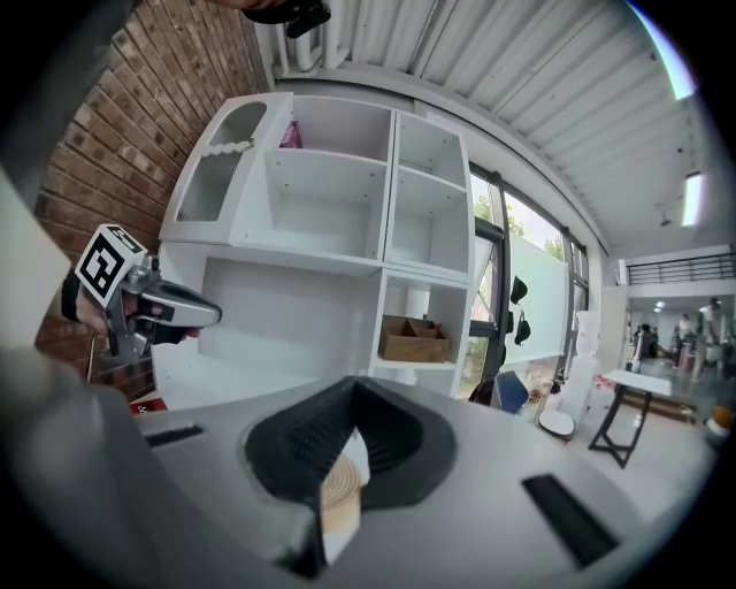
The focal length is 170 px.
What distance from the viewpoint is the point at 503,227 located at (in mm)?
1316

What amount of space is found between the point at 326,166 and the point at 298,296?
513 mm

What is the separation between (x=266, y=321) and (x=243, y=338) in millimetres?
141

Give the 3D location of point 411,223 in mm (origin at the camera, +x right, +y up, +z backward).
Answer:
(213, 311, -729)

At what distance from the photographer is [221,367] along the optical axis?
0.554 metres

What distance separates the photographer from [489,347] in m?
1.296

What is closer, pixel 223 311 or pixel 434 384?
pixel 434 384

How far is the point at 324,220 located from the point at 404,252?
0.358 metres

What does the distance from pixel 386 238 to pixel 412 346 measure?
303mm

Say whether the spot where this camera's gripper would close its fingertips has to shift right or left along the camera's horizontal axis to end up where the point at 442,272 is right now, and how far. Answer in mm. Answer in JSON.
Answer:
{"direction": "right", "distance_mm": 232}

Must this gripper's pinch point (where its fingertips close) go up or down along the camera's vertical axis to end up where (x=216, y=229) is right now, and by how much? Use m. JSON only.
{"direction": "up", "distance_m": 0.222}

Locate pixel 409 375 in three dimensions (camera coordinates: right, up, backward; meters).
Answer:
(0.221, -0.389, -0.763)

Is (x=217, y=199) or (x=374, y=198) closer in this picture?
(x=217, y=199)

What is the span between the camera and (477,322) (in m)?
1.224

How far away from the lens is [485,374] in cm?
127.0

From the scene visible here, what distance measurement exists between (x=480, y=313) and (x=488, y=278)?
0.324 m

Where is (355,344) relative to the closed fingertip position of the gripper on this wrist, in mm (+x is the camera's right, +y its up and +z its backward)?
(-26, -176, -652)

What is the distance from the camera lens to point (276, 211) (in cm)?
63.0

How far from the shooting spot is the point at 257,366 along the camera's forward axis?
679 mm

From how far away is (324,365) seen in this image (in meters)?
0.732

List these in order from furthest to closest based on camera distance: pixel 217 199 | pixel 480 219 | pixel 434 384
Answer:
pixel 480 219, pixel 434 384, pixel 217 199

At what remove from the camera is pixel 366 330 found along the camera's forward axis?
0.532 meters

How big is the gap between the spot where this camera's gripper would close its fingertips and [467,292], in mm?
491

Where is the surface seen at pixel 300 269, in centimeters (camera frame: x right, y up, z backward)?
(-27.2, 10.3, -72.8)

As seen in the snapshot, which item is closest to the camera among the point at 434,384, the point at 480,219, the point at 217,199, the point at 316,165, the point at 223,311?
the point at 217,199

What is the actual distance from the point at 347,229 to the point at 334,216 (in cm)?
7.9
